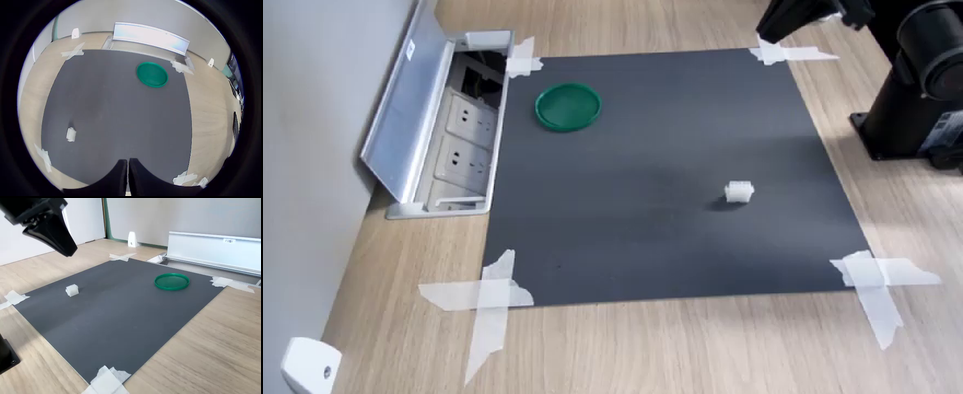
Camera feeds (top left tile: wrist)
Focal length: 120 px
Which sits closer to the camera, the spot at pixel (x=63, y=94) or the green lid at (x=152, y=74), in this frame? spot at pixel (x=63, y=94)
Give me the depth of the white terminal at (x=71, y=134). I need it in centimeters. 18.9
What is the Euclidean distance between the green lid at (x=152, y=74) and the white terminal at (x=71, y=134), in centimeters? 24.9
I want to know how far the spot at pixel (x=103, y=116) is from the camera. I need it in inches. 9.1
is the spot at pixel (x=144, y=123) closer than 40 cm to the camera Yep
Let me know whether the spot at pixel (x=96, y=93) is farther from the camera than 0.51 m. Nope
